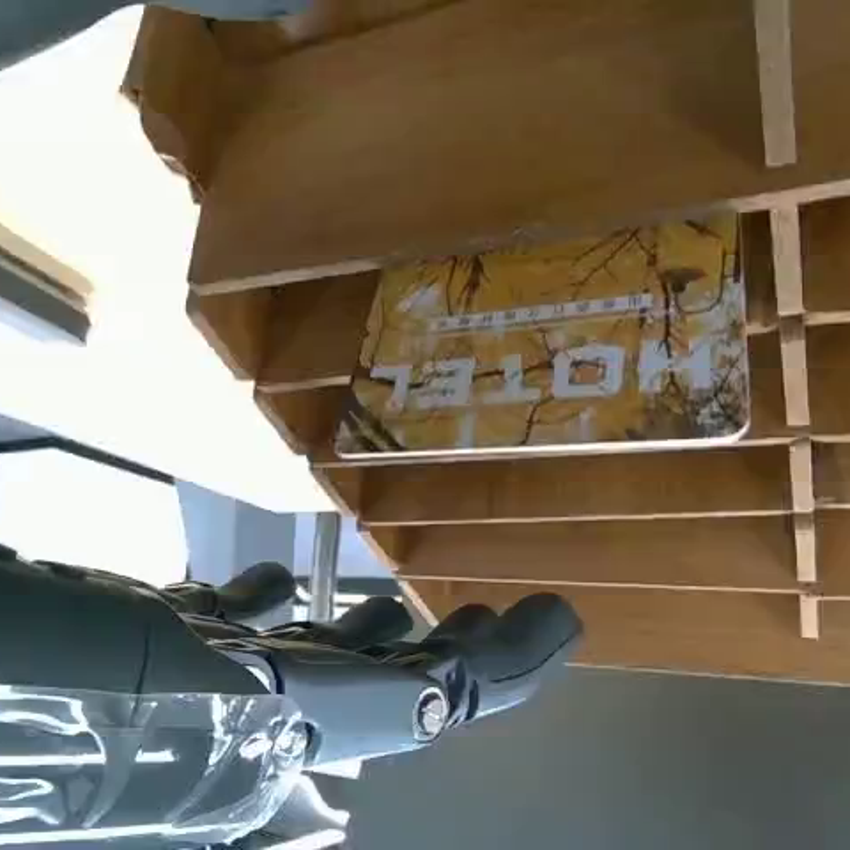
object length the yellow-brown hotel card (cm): 5.1
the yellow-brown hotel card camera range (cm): 10.0
